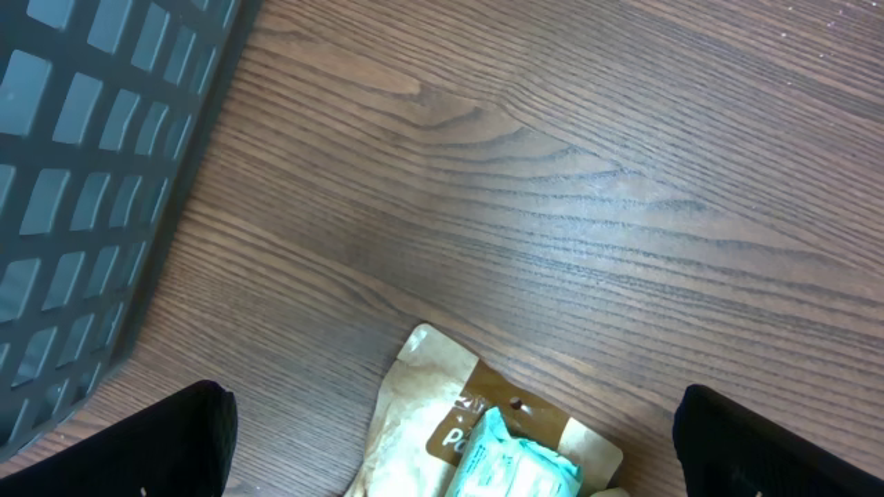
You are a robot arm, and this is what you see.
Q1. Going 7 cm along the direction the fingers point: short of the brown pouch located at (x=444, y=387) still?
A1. yep

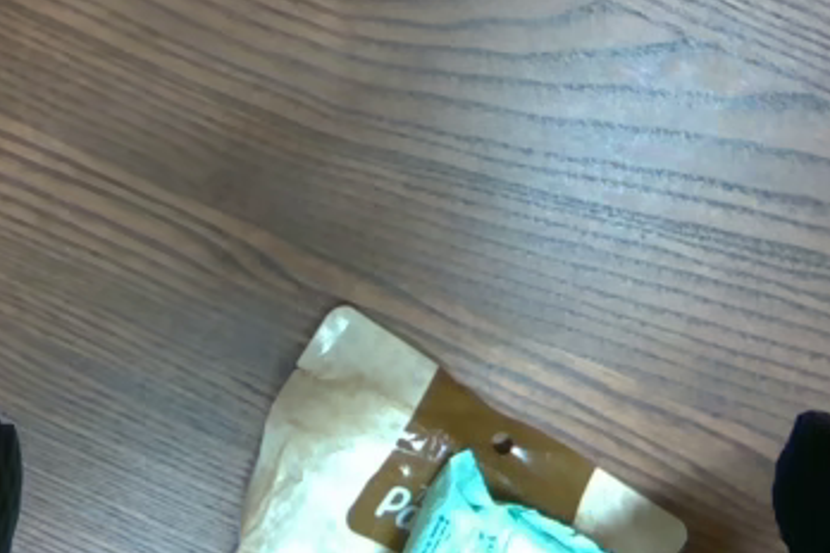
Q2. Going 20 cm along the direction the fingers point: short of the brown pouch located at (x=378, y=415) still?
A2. nope

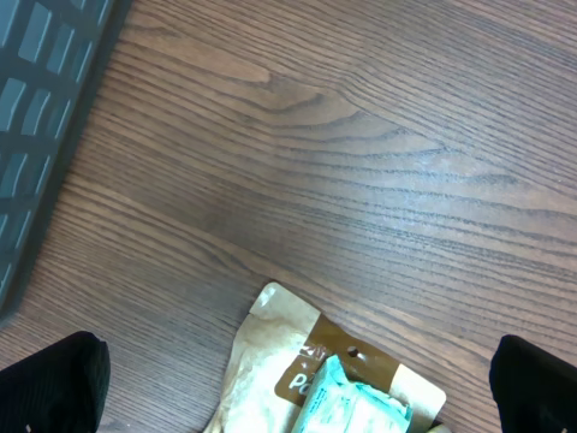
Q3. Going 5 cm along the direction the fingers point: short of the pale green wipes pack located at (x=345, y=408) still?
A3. yep

